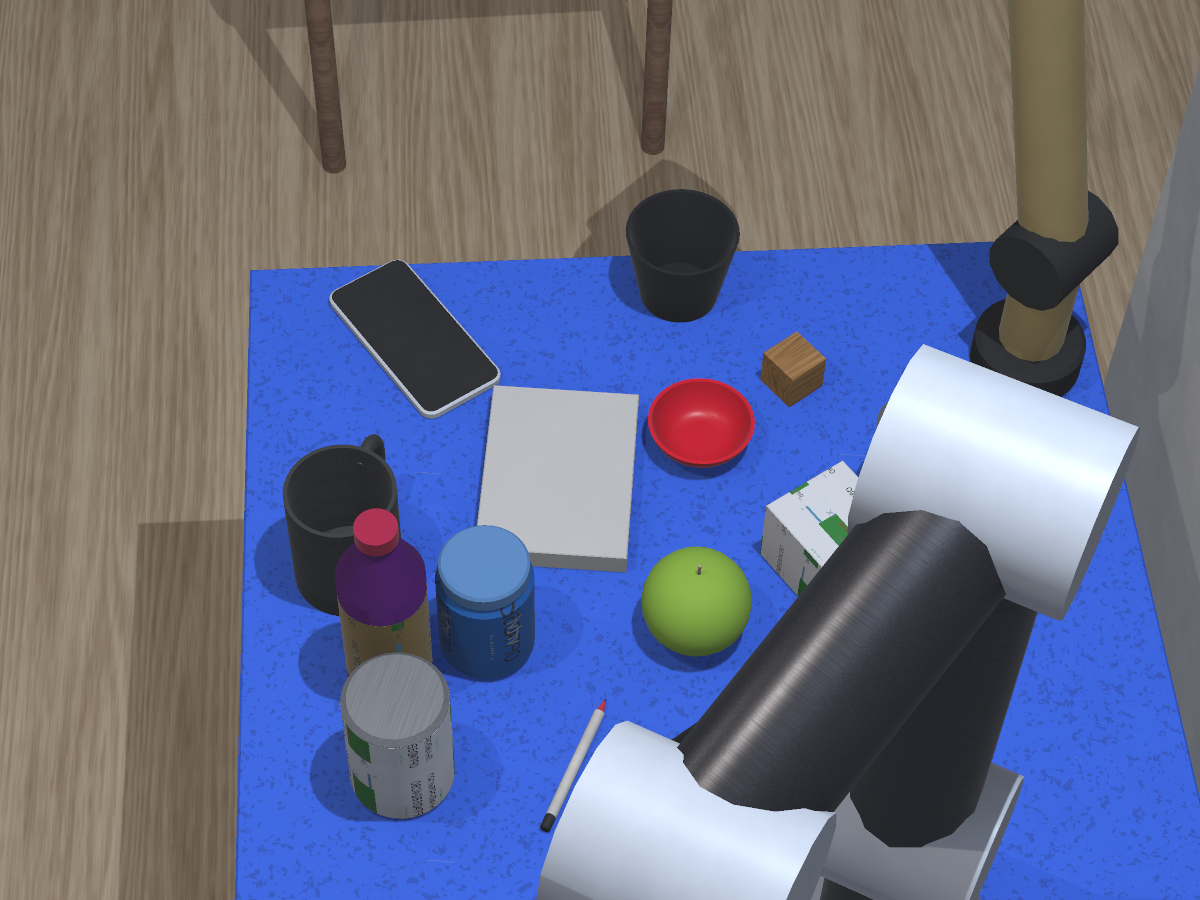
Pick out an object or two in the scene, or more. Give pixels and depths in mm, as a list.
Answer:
- bowl [701, 422]: 1921 mm
- can [398, 735]: 1631 mm

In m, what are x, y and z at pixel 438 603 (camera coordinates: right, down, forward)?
(-0.115, 0.109, 1.737)

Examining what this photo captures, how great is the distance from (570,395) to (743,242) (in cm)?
96.7

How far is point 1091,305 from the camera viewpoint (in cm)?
279.4

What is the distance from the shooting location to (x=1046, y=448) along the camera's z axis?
1.202m

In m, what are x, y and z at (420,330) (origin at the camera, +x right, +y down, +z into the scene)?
(-0.144, -0.096, 1.965)

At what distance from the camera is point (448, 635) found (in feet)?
5.747

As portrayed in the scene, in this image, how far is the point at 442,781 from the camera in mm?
1700

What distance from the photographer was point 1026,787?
1740 millimetres

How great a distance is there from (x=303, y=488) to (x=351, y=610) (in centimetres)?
15.0

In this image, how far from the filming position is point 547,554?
5.998 ft

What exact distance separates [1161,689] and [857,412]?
1.067ft

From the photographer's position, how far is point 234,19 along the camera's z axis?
304.1 cm

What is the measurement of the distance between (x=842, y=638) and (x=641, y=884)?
0.509 ft

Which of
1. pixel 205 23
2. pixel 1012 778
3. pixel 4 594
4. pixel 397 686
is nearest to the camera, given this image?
pixel 1012 778

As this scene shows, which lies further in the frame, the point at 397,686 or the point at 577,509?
the point at 577,509

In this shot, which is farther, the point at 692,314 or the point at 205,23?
the point at 205,23

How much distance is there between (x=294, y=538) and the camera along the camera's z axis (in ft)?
5.776
